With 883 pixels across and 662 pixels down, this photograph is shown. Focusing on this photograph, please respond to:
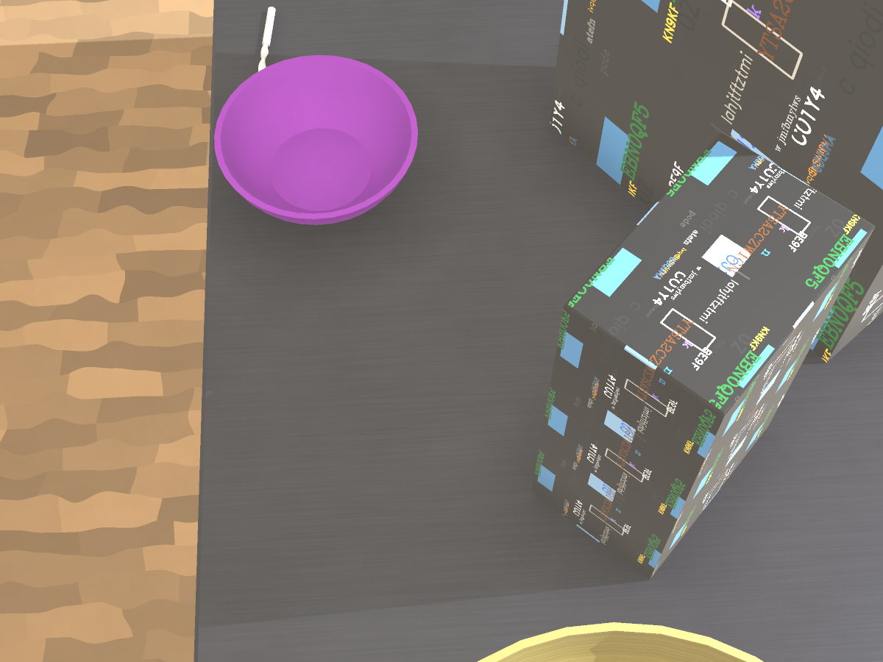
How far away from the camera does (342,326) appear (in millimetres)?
610

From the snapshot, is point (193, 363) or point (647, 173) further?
point (193, 363)

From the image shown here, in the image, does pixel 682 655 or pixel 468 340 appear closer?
pixel 682 655

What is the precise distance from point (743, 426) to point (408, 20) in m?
0.320

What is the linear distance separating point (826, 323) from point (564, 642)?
0.671 ft

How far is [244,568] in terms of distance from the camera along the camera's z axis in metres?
0.554

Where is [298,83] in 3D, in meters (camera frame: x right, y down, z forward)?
(-0.071, -0.123, 0.651)

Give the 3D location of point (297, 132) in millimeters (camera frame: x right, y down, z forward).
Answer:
(-72, -100, 658)

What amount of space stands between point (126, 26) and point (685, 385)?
140.4 centimetres

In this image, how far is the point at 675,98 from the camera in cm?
56.7

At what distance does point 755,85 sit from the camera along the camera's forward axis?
0.519m

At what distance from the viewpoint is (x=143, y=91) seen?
63.74 inches

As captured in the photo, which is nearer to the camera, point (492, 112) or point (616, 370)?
point (616, 370)

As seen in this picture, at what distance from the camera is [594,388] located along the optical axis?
456 mm

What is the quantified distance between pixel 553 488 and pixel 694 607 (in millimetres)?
76

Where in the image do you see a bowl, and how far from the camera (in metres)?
(316,139), 0.656 metres

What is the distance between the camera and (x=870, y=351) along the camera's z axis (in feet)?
1.984

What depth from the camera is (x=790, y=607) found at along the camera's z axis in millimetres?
547
